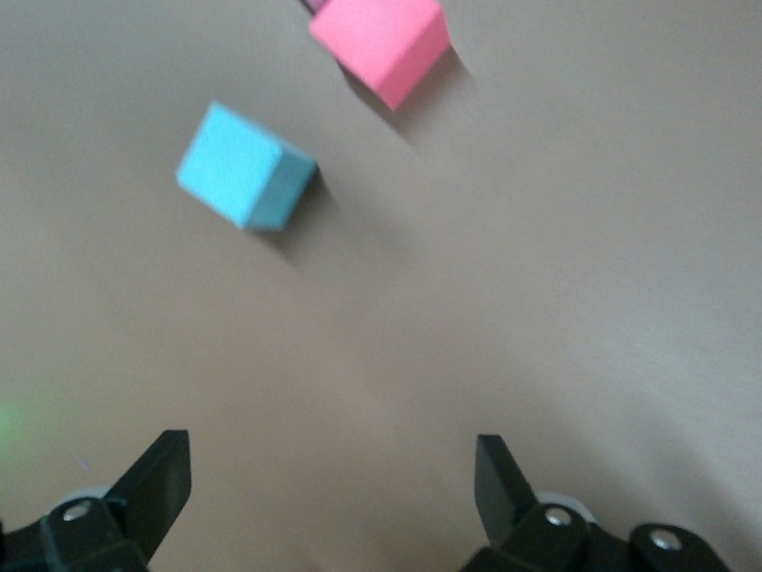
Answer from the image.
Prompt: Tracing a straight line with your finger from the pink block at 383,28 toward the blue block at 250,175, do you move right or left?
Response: Left

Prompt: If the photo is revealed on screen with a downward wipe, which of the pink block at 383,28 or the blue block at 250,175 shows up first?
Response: The pink block

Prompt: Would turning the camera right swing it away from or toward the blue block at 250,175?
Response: Away from

